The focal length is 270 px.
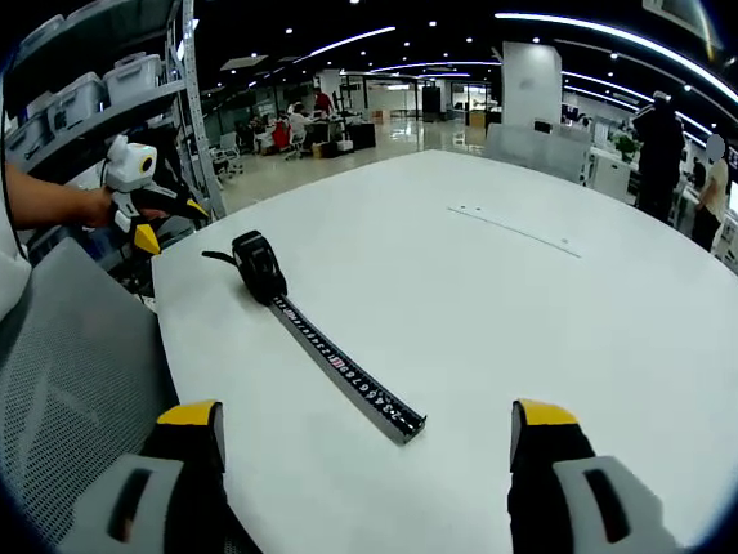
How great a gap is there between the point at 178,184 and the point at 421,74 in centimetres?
658.9

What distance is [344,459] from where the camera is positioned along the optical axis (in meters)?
0.18

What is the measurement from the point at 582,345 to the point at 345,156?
4.75 meters

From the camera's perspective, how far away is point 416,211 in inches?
21.62

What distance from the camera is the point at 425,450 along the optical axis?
0.18 m

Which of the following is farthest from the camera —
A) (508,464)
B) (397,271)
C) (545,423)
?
(397,271)

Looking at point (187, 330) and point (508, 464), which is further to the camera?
point (187, 330)

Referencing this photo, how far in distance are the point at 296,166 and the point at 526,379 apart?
4573 millimetres

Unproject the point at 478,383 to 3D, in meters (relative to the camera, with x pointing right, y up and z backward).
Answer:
(0.103, -0.100, -0.228)

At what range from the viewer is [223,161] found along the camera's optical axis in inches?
157.09

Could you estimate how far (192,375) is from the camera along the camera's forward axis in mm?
250

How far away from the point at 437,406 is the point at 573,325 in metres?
0.21

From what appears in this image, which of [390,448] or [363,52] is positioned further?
[363,52]

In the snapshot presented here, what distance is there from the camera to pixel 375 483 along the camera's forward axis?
16.3 cm

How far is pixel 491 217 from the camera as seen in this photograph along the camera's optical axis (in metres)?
0.51

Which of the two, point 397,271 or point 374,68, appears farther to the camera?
point 374,68

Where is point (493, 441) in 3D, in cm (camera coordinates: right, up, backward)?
(10.4, -13.7, -17.9)

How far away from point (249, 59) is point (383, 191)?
18.936ft

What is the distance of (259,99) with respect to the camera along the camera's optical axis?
4.90m

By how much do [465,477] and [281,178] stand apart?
411.9 cm

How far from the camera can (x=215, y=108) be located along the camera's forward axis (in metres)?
4.51

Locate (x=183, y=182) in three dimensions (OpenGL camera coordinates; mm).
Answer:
(-819, 419, -947)

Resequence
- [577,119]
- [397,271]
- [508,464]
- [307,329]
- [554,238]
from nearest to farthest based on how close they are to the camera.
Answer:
[508,464]
[307,329]
[397,271]
[554,238]
[577,119]
